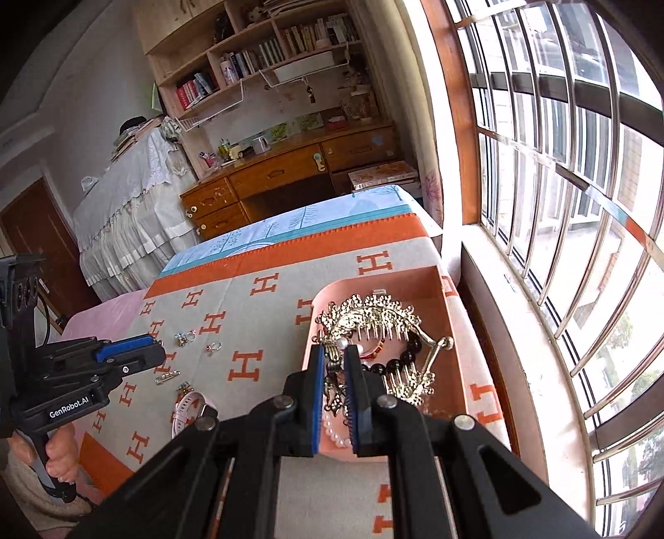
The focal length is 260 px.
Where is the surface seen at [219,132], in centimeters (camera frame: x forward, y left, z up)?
(139.0, 78.0, 105.8)

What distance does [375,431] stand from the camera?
71 mm

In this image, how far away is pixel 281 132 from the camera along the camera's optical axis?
142.5 cm

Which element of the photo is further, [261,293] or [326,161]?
[326,161]

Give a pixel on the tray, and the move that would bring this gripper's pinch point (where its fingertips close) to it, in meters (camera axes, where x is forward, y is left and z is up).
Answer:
(439, 285), offset (0.102, -0.103, 0.036)

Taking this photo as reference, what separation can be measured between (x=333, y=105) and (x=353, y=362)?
1.652 meters

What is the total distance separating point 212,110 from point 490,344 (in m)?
1.912

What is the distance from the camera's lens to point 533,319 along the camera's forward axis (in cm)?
54.2

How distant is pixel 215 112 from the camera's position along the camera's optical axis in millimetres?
1126

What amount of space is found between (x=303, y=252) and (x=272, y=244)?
3.94 inches

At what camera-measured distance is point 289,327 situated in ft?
1.025

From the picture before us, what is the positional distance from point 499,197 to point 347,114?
101.8 cm

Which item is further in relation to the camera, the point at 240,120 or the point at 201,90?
the point at 240,120

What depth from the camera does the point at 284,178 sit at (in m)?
1.136

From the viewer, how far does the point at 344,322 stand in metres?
0.152

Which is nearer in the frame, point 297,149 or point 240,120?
point 297,149

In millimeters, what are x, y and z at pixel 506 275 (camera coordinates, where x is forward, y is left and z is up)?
(685, -562, 35)

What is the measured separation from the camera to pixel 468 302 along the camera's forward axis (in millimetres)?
942
